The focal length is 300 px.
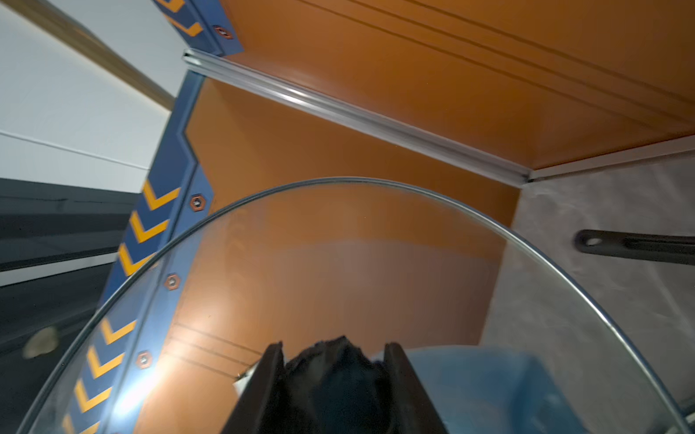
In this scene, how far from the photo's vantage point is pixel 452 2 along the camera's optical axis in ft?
1.14

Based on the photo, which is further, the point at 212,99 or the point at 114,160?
the point at 114,160

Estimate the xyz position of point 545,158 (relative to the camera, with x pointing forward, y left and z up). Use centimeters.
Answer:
(68.9, -44.9, 12.8)

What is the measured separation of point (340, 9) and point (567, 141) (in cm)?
49.0

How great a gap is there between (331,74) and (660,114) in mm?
541

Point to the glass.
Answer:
(332, 263)

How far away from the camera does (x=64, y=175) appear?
169.1 cm

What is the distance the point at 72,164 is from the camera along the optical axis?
5.611 ft

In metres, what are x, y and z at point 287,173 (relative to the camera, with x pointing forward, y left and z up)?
(0.778, 0.163, 0.110)

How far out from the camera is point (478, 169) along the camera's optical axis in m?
0.80

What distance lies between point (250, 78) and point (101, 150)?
1.77m

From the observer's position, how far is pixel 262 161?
774 mm

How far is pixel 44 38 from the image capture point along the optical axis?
127.5cm

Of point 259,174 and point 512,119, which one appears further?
point 259,174

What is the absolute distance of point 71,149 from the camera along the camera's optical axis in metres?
1.66

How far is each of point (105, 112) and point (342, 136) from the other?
1.86 m

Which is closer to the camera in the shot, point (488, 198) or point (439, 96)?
point (439, 96)

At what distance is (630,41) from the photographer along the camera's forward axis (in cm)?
32.8
